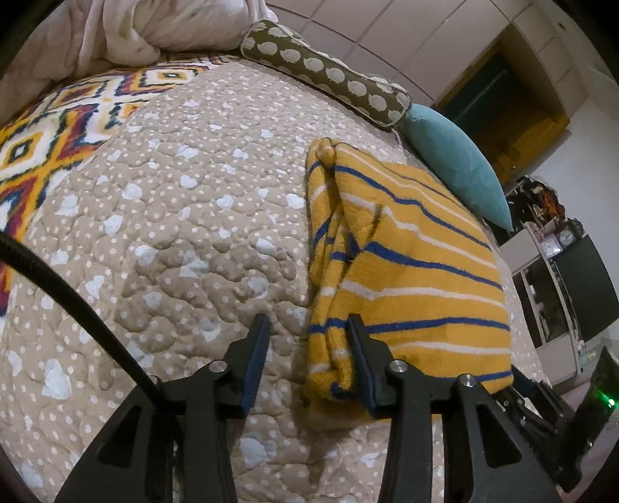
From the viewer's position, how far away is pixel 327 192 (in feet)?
0.59

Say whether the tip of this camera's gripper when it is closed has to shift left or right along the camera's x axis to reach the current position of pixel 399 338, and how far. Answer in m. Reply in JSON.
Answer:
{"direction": "right", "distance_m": 0.048}

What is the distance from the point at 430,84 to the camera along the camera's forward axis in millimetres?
1435

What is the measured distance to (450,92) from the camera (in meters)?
1.84

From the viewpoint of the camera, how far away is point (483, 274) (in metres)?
0.17

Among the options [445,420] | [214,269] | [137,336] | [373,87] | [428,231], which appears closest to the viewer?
[445,420]

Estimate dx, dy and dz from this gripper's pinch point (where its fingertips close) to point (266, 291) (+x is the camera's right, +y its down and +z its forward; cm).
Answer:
(-2.3, -1.7, 0.2)

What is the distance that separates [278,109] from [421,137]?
346 millimetres

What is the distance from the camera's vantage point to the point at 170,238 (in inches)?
4.55

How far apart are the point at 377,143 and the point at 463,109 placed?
2.97 metres

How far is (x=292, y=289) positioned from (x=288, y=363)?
4.5cm

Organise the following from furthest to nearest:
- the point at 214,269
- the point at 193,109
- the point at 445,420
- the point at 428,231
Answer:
the point at 193,109
the point at 428,231
the point at 214,269
the point at 445,420

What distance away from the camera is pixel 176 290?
0.341 ft

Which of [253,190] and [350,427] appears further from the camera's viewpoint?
[253,190]

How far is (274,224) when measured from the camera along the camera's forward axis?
0.16m

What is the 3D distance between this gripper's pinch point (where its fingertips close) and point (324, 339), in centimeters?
2.8

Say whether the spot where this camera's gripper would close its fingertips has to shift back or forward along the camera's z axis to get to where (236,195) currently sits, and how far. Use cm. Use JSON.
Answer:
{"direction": "forward", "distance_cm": 2.8}

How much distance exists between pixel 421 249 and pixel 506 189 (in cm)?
266.5

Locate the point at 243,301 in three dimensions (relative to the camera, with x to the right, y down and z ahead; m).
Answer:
(-0.033, 0.022, 0.121)

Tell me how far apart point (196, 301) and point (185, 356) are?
28mm

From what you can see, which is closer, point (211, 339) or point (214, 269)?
point (211, 339)

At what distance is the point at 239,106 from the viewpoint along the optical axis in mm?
231

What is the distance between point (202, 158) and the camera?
0.16 meters

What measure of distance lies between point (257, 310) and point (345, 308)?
0.151 feet

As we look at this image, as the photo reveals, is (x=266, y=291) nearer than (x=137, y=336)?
No

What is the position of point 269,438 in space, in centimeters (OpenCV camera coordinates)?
(-1.7, 8.1, 8.5)

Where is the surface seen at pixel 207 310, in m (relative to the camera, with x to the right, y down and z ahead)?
(-0.049, 0.025, 0.108)
